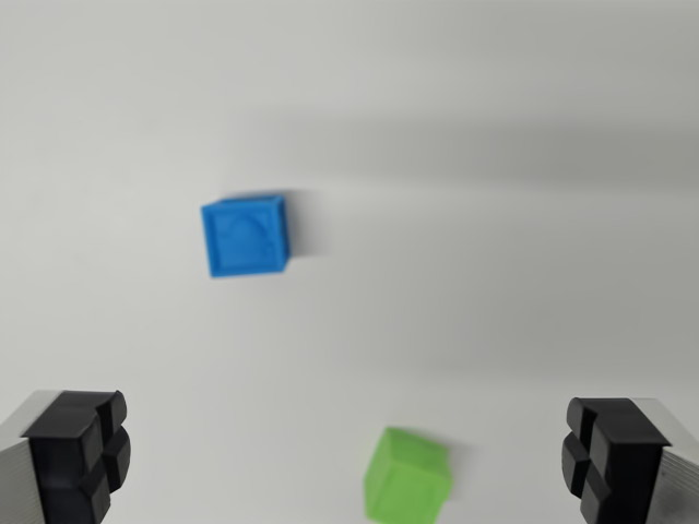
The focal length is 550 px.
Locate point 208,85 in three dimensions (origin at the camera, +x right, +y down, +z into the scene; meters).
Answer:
(-0.116, -0.138, 0.430)

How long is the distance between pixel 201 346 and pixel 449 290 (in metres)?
0.21

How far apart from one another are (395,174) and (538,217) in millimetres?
123

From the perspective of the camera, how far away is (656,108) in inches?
17.29

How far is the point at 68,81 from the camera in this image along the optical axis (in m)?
0.43

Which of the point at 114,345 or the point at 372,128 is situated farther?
the point at 114,345

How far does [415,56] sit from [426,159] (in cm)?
7.9

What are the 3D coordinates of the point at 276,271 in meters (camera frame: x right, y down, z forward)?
(-0.060, 0.006, 0.409)

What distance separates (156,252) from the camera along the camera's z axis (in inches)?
17.87

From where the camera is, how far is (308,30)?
0.42 meters

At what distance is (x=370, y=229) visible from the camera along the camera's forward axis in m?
0.45

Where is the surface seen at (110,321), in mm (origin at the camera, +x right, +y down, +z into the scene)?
(-206, 48, 463)

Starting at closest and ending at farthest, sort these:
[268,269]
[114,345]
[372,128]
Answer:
[268,269], [372,128], [114,345]

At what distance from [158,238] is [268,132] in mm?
124

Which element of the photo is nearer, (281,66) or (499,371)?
(281,66)

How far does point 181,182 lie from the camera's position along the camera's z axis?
1.456 feet

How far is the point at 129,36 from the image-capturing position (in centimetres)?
42.2

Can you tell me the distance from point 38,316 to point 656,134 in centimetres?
52.3

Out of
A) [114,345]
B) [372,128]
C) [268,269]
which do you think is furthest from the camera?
[114,345]

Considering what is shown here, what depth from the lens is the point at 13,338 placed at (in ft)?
1.52

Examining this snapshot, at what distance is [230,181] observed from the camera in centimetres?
44.4

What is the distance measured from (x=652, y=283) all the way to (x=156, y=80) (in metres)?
0.43
